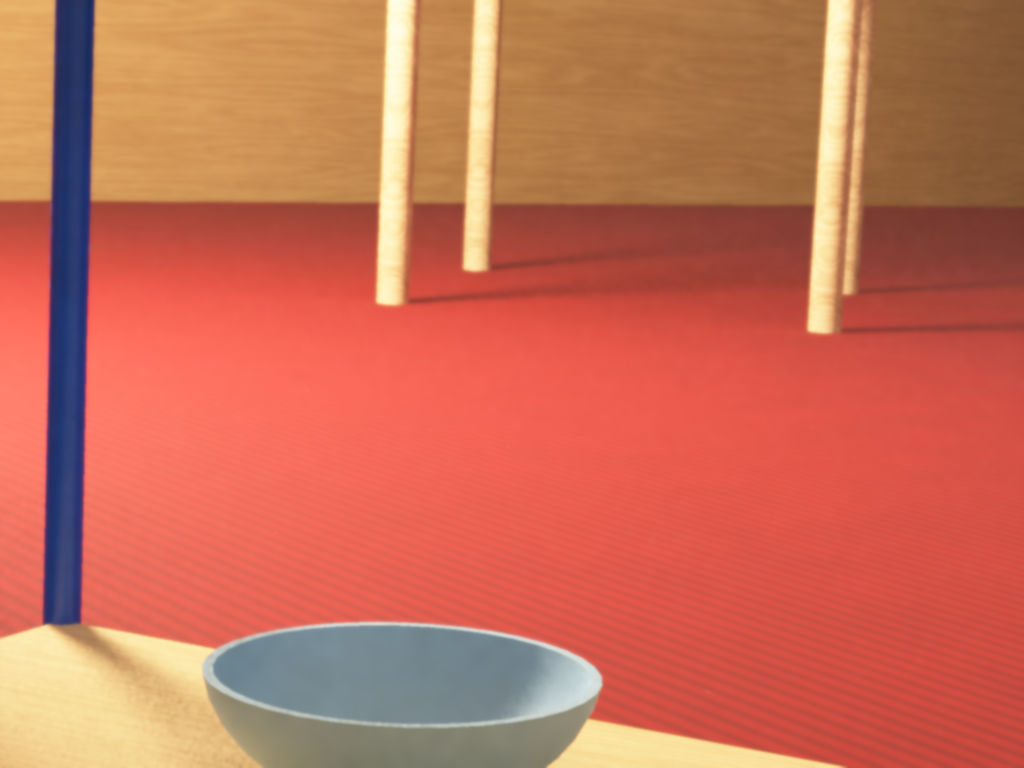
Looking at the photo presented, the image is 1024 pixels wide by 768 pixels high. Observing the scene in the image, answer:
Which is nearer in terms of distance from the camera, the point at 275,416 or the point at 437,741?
the point at 437,741

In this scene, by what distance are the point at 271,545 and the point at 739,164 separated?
291.1cm

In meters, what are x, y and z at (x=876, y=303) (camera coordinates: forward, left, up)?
(2.273, -0.354, 0.078)

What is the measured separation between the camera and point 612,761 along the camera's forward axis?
0.68 m

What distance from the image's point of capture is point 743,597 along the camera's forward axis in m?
0.97

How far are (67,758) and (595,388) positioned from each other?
943 millimetres

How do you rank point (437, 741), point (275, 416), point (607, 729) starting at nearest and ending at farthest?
point (437, 741) < point (607, 729) < point (275, 416)

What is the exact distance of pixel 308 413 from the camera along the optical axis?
1409 mm

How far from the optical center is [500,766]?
60.4 centimetres

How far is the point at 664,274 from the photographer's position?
2.48 m

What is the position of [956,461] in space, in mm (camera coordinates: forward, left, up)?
(1344, -256, -45)

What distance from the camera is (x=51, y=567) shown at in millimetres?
805

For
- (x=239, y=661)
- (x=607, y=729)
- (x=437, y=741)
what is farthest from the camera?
(x=607, y=729)

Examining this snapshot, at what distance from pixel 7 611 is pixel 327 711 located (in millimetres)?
250

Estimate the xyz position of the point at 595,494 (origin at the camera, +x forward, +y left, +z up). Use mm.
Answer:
(1186, -42, -56)

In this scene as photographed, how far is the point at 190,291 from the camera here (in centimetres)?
208.2

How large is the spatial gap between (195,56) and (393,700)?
2.68 metres

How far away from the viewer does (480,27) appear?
2.39 meters

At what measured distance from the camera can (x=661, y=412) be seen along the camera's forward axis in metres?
1.48

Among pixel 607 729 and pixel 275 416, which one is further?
pixel 275 416

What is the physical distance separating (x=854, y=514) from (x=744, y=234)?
79.57 inches

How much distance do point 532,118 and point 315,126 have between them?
0.39 metres
